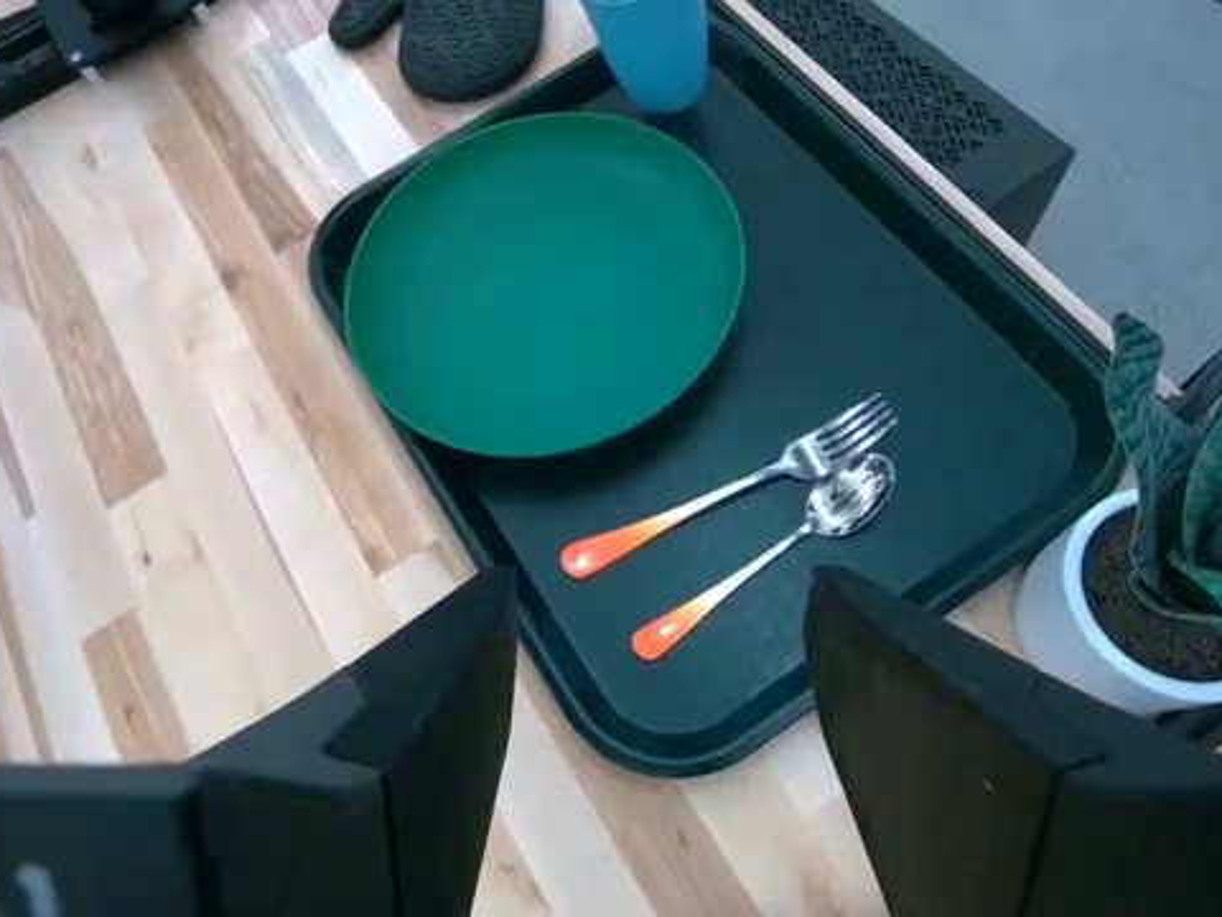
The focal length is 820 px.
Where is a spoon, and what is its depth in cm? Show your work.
Pixel: (849, 495)
Endpoints: (632, 649), (892, 469)
Size in pixels = sqrt((892 - 632)^2 + (649 - 469)^2) = 316 px
True size ≈ 18.0 cm
Distance = focal length * true size / size in pixels = 820 * 18.0 / 316 = 46.7 cm
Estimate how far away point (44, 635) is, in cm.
50.5
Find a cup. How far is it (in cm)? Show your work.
Pixel: (658, 59)
Endpoints: (604, 57), (706, 57)
Size in pixels = 706 - 604 = 102 px
True size ≈ 6.7 cm
Distance = focal length * true size / size in pixels = 820 * 6.7 / 102 = 53.9 cm
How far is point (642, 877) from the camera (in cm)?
40.9
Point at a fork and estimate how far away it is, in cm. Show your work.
Pixel: (815, 454)
Endpoints: (568, 573), (893, 413)
Size in pixels = sqrt((893 - 568)^2 + (573 - 413)^2) = 362 px
True size ≈ 21.3 cm
Distance = focal length * true size / size in pixels = 820 * 21.3 / 362 = 48.2 cm
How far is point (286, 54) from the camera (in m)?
0.680
